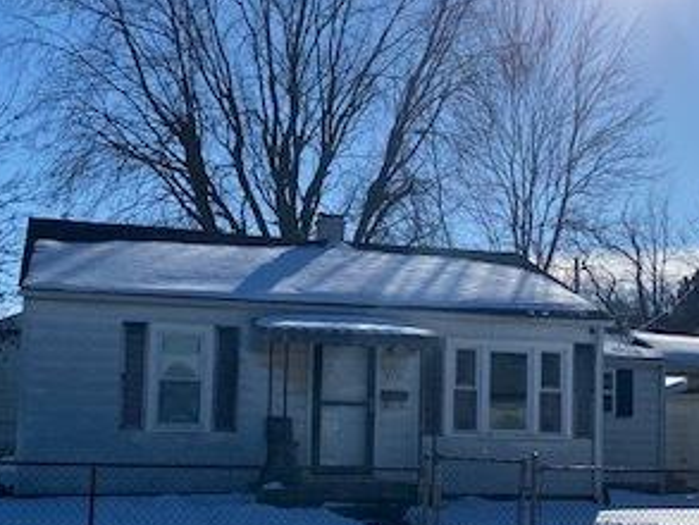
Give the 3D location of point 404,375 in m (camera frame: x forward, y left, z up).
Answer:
(20.42, -0.84, -1.73)

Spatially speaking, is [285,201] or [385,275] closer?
[385,275]

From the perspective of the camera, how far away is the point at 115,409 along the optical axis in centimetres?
1942

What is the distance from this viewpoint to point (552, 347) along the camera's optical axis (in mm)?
21169

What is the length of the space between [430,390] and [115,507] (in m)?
5.23

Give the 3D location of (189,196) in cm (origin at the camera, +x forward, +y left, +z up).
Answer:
(3946, 465, 190)

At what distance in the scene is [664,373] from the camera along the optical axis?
95.1 ft

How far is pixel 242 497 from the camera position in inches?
761

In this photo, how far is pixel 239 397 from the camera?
65.1 feet

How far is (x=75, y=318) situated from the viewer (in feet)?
63.6

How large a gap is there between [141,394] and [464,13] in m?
22.8

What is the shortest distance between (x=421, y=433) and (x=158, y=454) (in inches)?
155

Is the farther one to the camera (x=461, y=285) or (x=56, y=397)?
(x=461, y=285)

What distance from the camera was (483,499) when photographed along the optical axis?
20.4 m

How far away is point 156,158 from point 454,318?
20366mm

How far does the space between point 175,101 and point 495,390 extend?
21009 millimetres

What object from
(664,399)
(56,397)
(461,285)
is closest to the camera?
(56,397)

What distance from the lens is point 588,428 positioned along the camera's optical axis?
833 inches

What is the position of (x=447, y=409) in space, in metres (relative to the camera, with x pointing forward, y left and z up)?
(20.57, -1.51, -2.26)

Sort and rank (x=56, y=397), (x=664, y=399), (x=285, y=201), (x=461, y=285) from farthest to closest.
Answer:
(x=285, y=201) > (x=664, y=399) > (x=461, y=285) > (x=56, y=397)

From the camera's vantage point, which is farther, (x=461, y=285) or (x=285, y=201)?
(x=285, y=201)

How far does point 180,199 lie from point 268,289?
62.9ft

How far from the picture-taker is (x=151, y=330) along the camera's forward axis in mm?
19659
